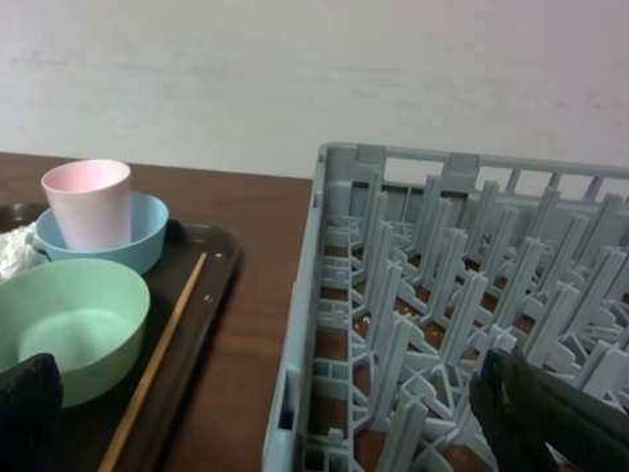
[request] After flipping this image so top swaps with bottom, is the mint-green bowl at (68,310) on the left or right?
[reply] Left
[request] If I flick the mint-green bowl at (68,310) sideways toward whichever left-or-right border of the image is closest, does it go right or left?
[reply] Left
